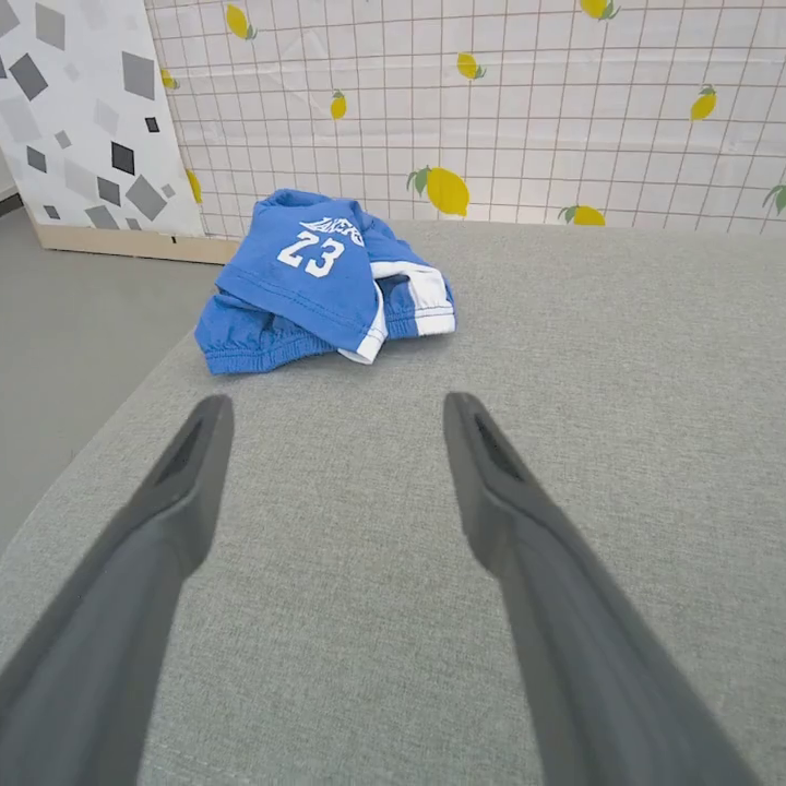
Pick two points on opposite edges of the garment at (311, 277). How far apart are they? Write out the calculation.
True span ≈ 15.7 cm
Endpoints: (218, 285), (432, 268)
Span in the image = √((432 - 218)² + (285 - 268)²) = 215 px
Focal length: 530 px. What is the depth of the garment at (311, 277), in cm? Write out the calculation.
Depth = focal length · true span / span in the image = 530 · 15.7 / 215 = 38.7 cm
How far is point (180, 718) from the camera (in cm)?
22.6
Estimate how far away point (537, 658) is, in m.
0.069
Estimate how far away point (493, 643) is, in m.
0.224
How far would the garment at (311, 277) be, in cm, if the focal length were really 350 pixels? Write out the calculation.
Depth = focal length · true span / span in the image = 350 · 15.7 / 215 = 25.6 cm
